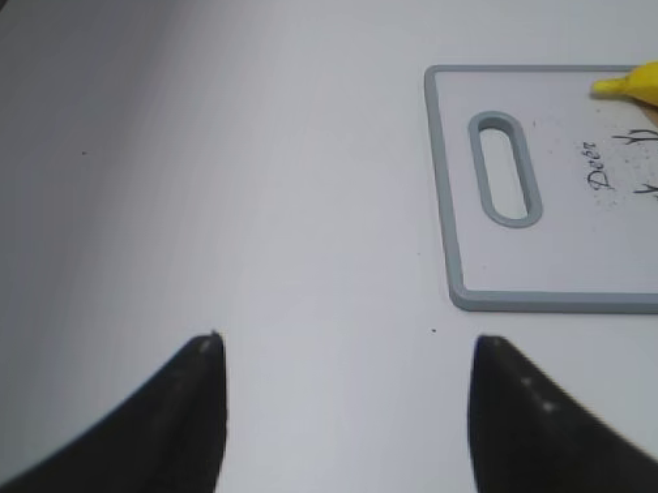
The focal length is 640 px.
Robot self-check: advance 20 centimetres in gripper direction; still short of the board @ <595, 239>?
Yes
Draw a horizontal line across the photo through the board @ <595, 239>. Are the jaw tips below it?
Yes
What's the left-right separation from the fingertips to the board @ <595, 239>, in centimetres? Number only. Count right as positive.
16
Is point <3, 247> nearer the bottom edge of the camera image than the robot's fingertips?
No
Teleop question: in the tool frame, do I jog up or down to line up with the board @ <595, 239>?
down
